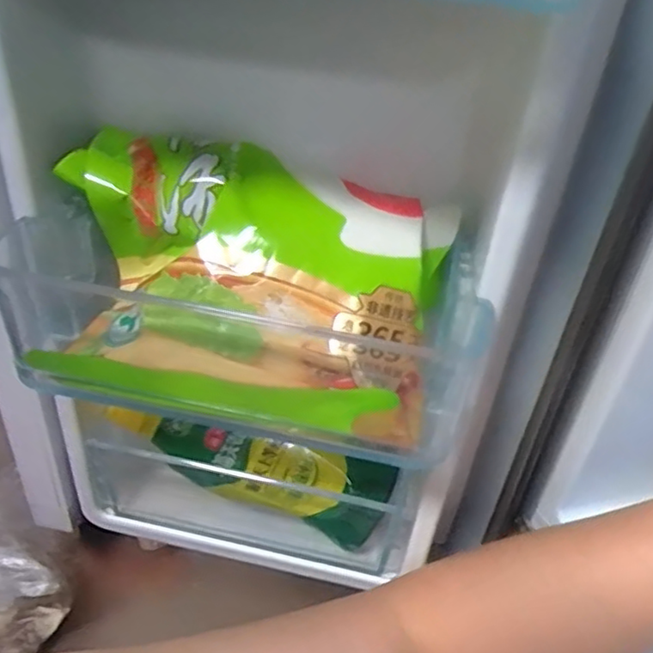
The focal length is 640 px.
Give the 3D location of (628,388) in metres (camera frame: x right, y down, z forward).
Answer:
(0.179, 0.037, 0.382)

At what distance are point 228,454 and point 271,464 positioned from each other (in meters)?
0.024

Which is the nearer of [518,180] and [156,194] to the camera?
[518,180]

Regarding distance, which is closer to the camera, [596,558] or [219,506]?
[596,558]

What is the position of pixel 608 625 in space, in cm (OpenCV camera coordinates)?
(13.1, 13.9, 29.8)

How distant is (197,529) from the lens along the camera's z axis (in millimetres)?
380

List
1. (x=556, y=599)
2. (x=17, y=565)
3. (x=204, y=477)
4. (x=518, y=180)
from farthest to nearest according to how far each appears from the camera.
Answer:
(x=17, y=565) → (x=204, y=477) → (x=556, y=599) → (x=518, y=180)

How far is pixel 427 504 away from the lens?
328 mm

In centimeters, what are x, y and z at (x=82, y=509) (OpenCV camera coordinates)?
(-14.8, 11.0, 38.8)

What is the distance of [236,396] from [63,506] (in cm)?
19.7

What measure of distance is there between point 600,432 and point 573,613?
135 millimetres

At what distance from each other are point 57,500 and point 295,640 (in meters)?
0.179

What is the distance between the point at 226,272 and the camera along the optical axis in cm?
25.5

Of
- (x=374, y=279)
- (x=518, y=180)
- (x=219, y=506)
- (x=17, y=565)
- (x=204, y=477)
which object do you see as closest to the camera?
(x=518, y=180)

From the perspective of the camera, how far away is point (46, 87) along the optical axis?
1.079 ft

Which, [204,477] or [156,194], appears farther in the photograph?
[204,477]

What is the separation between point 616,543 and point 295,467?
0.164 meters

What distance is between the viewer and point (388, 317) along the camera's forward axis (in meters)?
0.257

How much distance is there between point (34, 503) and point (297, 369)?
0.224 meters

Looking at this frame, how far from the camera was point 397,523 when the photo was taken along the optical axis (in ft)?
1.166

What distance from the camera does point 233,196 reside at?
0.884 ft

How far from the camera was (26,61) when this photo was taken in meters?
0.295

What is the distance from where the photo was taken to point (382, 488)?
14.19 inches
